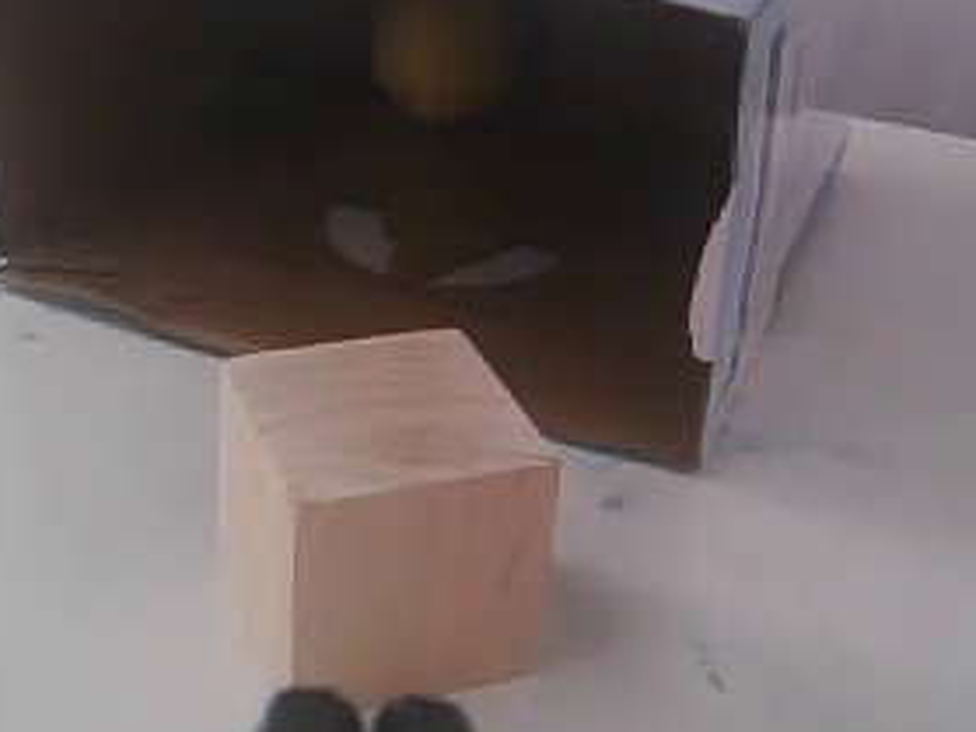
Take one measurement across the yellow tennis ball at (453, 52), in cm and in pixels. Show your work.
True span: about 5.3 cm
Endpoints: (372, 52), (512, 52)
Span in pixels = 512 - 372 = 140 px
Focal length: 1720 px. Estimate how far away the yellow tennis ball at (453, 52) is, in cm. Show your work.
Depth = focal length * true span / span in pixels = 1720 * 5.3 / 140 = 65.1 cm
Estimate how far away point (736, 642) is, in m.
0.411
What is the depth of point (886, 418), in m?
0.500
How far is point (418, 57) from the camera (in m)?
0.633
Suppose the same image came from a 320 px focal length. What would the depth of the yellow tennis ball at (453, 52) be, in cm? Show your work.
Depth = focal length * true span / span in pixels = 320 * 5.3 / 140 = 12.1 cm
